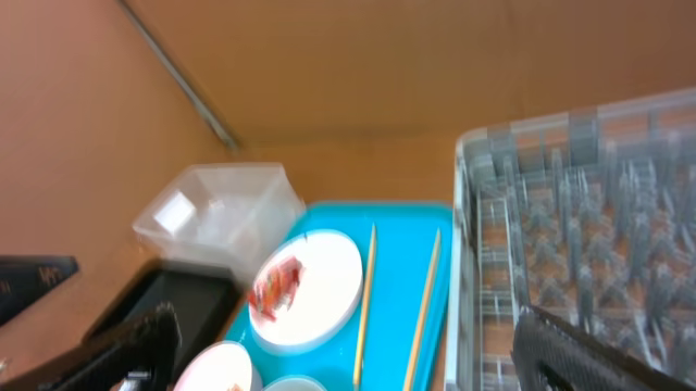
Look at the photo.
Which object lies further away from the lens, the point at (493, 115) or the point at (39, 154)? Tell me briefly. Looks like the point at (39, 154).
Depth reading at the point at (544, 50)? Tell me briefly. Somewhere near 20.2 inches.
How far into the scene is the point at (445, 242), counting from the camera? Tell me briefly. Roughly 19.5 inches from the viewpoint.
